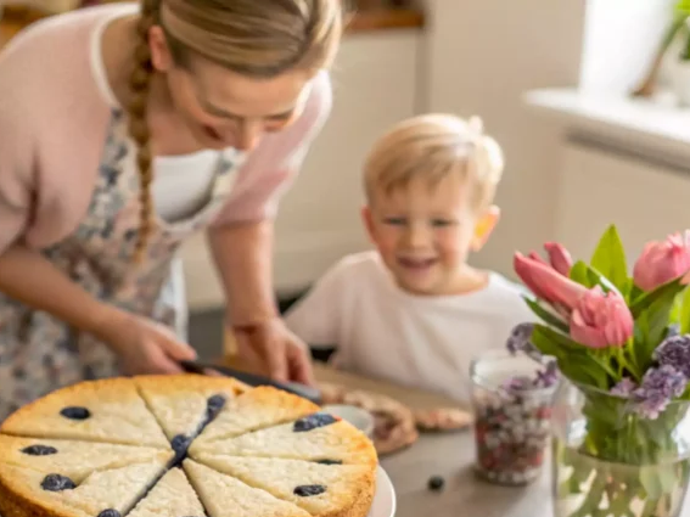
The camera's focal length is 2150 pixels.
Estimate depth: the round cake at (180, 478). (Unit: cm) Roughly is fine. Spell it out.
one hundred fifty-five centimetres
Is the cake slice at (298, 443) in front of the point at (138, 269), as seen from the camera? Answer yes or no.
yes
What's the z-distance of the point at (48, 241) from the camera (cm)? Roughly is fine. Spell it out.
one hundred ninety-nine centimetres
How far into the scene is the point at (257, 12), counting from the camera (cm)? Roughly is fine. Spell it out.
one hundred seventy centimetres
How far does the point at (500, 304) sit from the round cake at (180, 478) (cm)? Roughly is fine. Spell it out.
sixty-seven centimetres
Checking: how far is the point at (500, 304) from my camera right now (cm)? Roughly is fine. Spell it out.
two hundred twelve centimetres
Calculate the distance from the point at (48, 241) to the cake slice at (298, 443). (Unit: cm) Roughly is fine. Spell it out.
forty-eight centimetres
